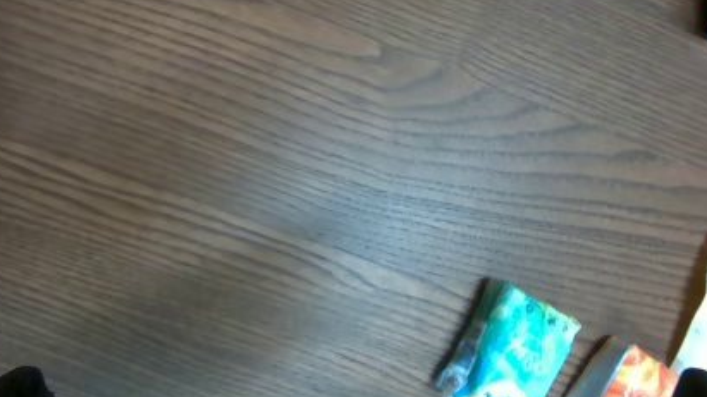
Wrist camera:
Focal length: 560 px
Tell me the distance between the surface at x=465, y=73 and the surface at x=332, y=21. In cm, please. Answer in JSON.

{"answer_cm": 8.4}

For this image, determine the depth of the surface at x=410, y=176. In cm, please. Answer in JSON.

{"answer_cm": 32.8}

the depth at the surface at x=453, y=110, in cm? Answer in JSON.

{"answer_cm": 33.5}

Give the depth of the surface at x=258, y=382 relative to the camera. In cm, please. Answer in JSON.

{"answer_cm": 30.8}

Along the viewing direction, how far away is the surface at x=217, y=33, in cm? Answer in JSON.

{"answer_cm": 31.4}

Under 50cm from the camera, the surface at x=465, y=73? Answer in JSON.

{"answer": true}

